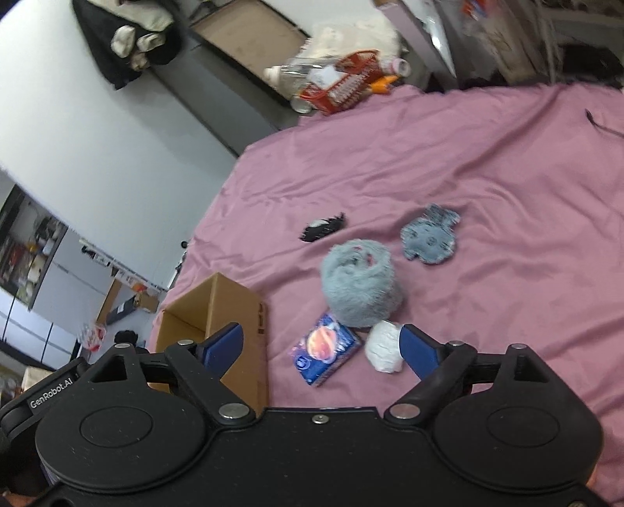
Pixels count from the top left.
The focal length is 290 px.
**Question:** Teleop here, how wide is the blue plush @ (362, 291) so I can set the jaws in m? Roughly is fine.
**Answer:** 0.07 m

